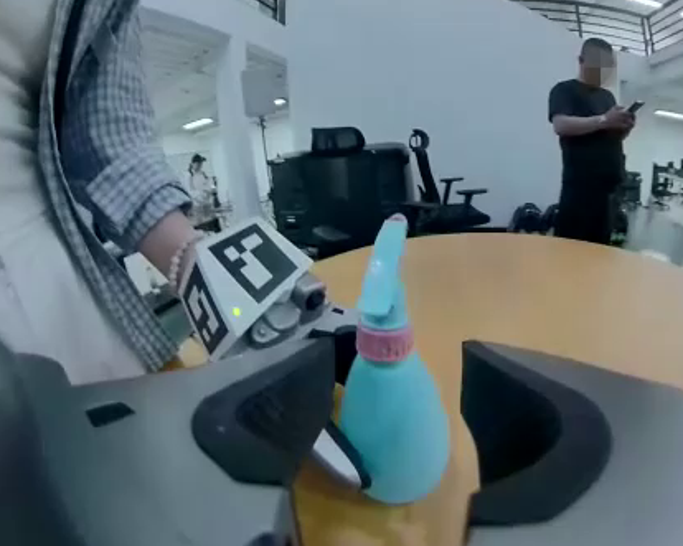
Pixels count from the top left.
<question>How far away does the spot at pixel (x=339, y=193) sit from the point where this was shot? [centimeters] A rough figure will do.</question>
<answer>~154 cm.</answer>
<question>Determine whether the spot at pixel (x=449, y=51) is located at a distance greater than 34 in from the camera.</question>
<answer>Yep.</answer>
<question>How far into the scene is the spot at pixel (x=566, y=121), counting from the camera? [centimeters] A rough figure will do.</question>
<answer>~76 cm.</answer>
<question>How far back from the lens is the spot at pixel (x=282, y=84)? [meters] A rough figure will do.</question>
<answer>~2.90 m.</answer>
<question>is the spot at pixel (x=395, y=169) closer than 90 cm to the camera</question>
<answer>Nope.</answer>
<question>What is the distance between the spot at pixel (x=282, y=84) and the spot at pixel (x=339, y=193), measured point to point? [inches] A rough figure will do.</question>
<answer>~104 in.</answer>
